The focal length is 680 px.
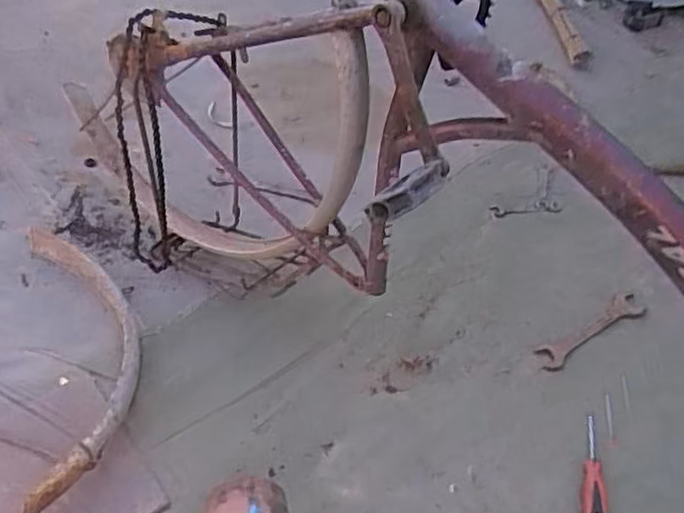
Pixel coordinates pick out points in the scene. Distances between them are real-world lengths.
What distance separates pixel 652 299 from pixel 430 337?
39.8cm

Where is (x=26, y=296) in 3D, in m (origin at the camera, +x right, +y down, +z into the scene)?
(-0.535, 0.067, 1.161)

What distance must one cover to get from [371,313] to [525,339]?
0.258m

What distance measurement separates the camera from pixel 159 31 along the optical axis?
0.913 m

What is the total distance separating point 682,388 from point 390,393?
0.452m

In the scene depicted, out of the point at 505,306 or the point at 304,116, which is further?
the point at 304,116

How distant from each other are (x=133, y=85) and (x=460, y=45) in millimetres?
530

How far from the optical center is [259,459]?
981 millimetres

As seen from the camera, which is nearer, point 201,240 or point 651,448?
point 651,448

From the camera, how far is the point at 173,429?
39.42 inches

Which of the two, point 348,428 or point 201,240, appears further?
point 201,240

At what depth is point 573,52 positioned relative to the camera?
1.652 metres

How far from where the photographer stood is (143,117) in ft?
3.732

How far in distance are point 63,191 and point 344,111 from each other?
2.431 ft

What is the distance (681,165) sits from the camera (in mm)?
1396

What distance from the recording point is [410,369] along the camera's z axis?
1103 mm

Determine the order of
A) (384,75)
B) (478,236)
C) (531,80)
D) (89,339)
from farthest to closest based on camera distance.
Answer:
1. (478,236)
2. (89,339)
3. (384,75)
4. (531,80)

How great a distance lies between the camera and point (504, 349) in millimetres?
1120

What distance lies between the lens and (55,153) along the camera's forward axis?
1.415m

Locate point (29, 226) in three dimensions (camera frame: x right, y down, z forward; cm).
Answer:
(-57.3, -5.4, 125.5)

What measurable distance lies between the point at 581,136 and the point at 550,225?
0.683m

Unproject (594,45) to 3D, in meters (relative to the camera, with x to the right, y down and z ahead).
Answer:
(0.634, -0.530, 1.719)

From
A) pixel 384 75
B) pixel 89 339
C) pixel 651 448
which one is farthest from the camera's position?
pixel 89 339
